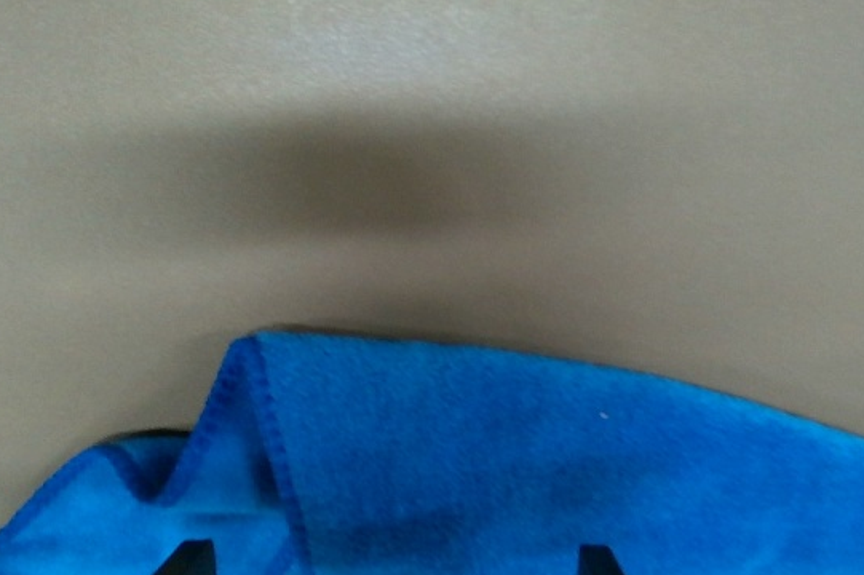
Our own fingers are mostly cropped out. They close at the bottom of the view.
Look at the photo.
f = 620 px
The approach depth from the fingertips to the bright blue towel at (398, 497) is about 12 mm.
